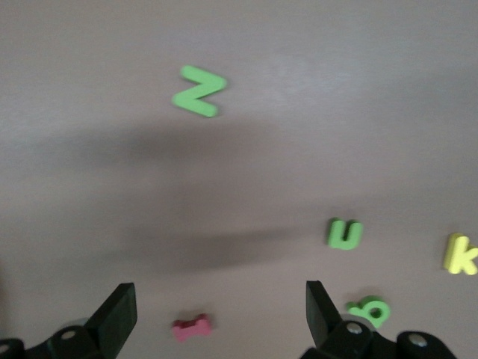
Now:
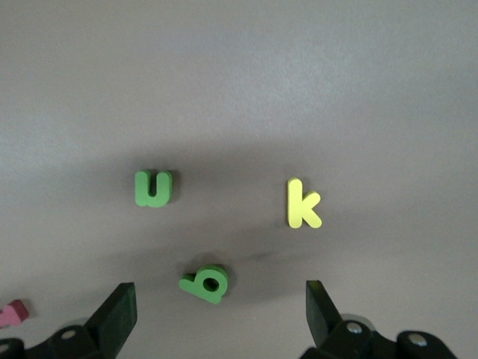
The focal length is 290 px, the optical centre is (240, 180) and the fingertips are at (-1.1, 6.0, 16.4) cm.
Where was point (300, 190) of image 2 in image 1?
[464, 245]
